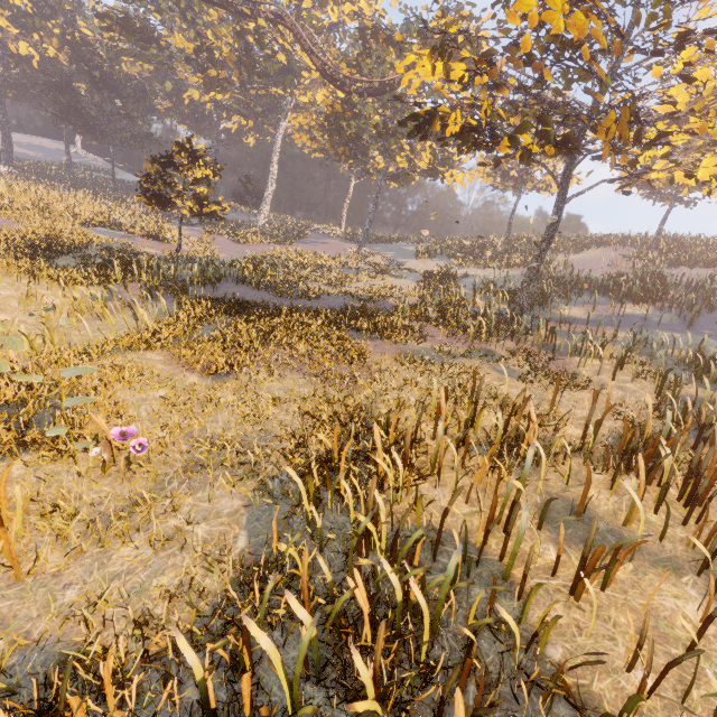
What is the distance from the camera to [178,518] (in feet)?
17.1

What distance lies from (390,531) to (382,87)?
3479cm

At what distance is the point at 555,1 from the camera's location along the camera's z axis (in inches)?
283

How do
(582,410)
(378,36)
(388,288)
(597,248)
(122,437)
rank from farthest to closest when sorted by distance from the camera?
(597,248) → (378,36) → (388,288) → (582,410) → (122,437)

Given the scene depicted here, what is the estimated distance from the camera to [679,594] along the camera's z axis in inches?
176

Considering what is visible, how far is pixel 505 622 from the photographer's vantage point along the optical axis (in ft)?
12.1

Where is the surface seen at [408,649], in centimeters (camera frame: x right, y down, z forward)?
(51, 296, 365)

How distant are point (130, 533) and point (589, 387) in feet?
36.7

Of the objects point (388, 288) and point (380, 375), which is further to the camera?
point (388, 288)

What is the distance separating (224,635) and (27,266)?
19.7 m

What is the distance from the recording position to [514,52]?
9094mm

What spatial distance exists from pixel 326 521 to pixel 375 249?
124ft

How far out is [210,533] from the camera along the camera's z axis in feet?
16.9

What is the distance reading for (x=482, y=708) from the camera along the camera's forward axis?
2533 mm

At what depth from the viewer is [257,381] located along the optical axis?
364 inches

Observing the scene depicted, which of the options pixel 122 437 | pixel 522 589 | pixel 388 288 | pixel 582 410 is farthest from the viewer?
pixel 388 288

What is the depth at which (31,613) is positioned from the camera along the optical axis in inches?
158

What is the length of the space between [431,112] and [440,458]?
34.8 ft

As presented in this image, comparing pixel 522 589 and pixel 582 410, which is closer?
pixel 522 589

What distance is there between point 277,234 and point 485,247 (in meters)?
22.7

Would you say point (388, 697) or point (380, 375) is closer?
point (388, 697)

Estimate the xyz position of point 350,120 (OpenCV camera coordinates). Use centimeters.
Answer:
(-71, -2025, 3050)

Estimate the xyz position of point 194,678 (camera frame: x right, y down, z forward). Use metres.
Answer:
(-1.51, 2.94, 3.30)
